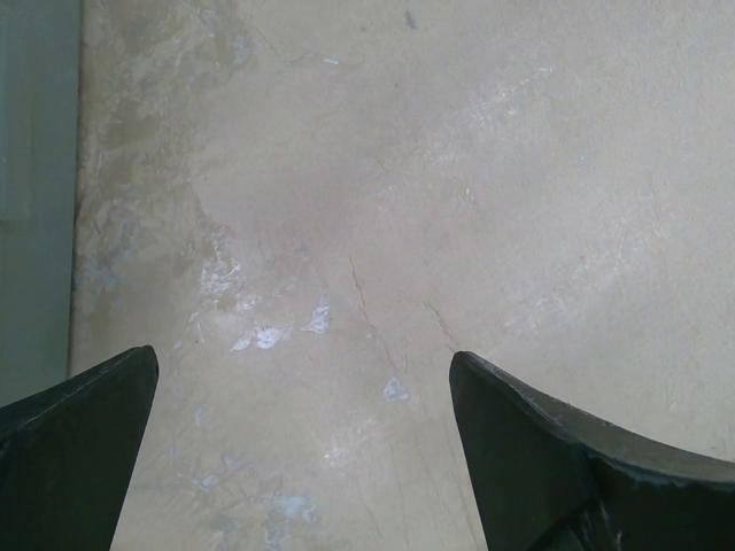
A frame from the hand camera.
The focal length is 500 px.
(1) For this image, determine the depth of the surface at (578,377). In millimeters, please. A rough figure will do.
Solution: ~344 millimetres
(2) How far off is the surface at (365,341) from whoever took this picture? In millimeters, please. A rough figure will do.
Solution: ~331 millimetres
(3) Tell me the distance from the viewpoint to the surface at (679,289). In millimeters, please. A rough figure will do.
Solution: ~340 millimetres
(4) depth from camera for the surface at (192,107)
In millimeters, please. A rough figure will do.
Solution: ~302 millimetres
